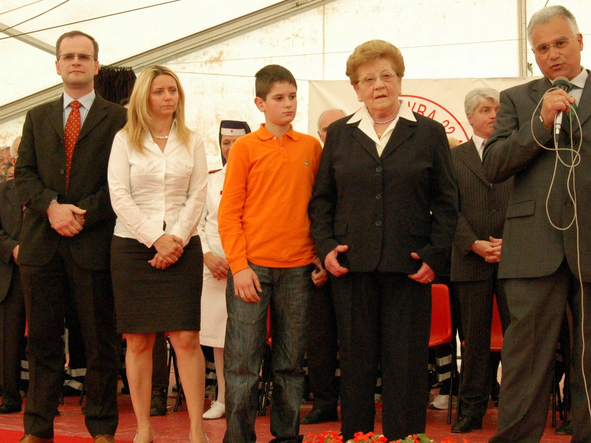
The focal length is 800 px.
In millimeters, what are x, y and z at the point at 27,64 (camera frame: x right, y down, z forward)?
(-2547, -1493, 7571)

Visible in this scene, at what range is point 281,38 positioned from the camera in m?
8.30

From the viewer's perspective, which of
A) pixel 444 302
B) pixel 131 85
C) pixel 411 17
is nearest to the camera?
pixel 444 302

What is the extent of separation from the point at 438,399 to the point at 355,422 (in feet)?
8.13

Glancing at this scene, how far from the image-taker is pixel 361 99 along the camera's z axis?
3450 millimetres

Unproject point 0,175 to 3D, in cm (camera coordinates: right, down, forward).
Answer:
(-241, -37, 653)

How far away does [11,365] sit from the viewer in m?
5.42

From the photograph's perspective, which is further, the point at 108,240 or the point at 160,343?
the point at 160,343

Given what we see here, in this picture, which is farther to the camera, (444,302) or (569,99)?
(444,302)

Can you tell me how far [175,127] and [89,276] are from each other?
2.73 feet

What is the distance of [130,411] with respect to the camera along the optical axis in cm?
540

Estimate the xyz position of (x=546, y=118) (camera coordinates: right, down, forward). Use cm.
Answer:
(96, -39, 303)

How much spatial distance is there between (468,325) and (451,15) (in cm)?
439

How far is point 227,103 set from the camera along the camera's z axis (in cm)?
828

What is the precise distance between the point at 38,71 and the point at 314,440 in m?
6.19

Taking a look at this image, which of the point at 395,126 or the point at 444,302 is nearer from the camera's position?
the point at 395,126

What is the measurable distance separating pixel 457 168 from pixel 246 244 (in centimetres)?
192

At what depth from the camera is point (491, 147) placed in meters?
3.27

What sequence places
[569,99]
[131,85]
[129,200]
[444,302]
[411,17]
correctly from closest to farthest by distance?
[569,99] < [129,200] < [444,302] < [131,85] < [411,17]

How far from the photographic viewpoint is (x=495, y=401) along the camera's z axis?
571cm

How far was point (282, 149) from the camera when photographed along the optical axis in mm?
3499

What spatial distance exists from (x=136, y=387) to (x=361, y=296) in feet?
3.92

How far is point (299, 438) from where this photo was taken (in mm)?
3487
